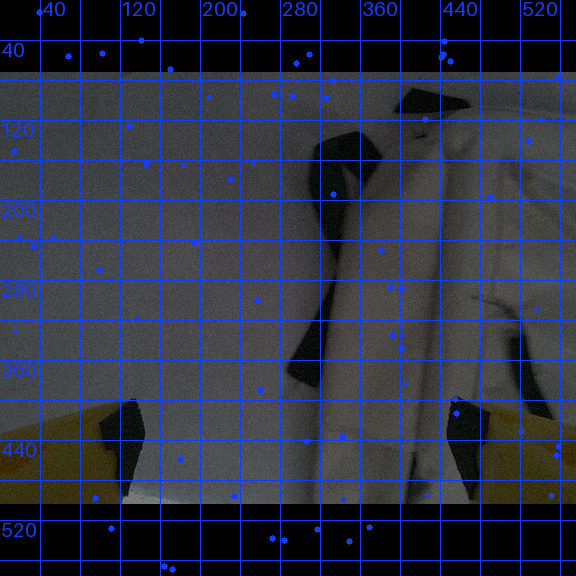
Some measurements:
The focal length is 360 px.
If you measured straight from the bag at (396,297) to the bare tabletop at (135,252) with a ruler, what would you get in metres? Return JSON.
{"result_m": 0.157}
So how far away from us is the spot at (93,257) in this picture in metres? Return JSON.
{"result_m": 0.206}
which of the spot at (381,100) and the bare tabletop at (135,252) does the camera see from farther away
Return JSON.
{"result": "spot at (381,100)"}
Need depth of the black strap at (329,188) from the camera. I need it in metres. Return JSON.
{"result_m": 0.206}
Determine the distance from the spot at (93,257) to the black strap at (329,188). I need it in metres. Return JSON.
{"result_m": 0.144}
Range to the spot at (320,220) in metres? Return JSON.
{"result_m": 0.211}
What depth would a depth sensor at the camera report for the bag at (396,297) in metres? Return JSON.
{"result_m": 0.204}
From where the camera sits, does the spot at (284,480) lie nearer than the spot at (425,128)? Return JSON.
{"result": true}
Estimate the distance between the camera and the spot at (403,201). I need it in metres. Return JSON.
{"result_m": 0.202}
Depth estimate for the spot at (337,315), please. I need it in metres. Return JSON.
{"result_m": 0.210}
